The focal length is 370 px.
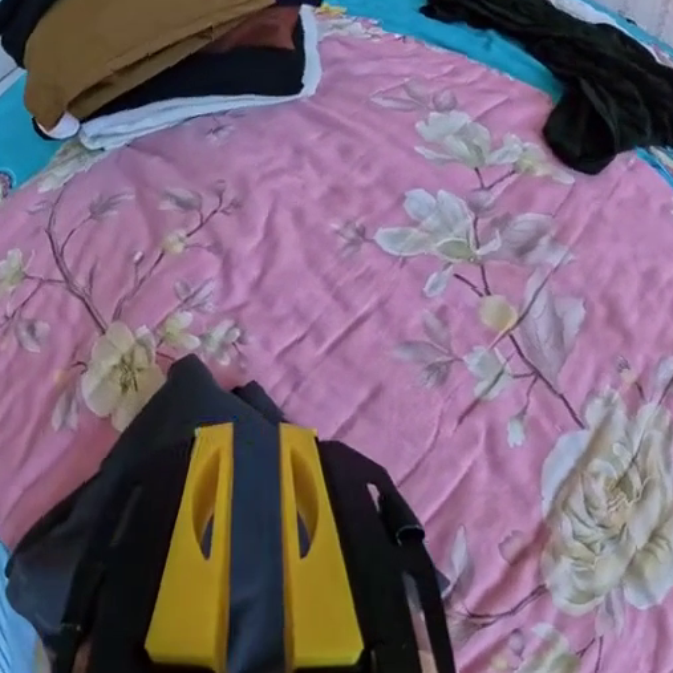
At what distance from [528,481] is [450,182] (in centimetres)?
25.3

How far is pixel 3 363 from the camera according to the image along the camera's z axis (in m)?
0.261

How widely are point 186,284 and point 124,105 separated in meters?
0.237

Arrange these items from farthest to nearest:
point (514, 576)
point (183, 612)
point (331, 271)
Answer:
point (331, 271)
point (514, 576)
point (183, 612)

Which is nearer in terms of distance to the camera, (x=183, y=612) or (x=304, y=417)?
(x=183, y=612)

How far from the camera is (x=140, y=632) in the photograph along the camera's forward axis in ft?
0.144

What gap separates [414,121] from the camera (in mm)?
361

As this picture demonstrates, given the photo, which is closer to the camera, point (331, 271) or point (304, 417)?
point (304, 417)

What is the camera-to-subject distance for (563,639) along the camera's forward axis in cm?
17.5

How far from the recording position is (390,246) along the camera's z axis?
30.0 centimetres

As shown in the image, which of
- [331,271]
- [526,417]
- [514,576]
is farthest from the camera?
[331,271]

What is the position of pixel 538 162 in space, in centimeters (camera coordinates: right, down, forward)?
(20.6, -18.1, 34.1)

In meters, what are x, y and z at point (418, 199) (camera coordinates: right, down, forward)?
(0.073, -0.119, 0.320)

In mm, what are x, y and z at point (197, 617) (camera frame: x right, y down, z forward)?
(-23, 49, 49)

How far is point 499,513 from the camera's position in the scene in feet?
0.725

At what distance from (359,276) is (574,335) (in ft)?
0.574

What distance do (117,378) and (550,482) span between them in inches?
12.81

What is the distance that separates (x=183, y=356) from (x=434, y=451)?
0.188 m

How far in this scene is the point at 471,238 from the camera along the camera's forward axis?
1.003 feet

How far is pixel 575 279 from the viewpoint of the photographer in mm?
289

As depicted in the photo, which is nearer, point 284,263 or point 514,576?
point 514,576

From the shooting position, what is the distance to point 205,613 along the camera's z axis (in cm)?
5.0

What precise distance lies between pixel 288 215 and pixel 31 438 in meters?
0.288
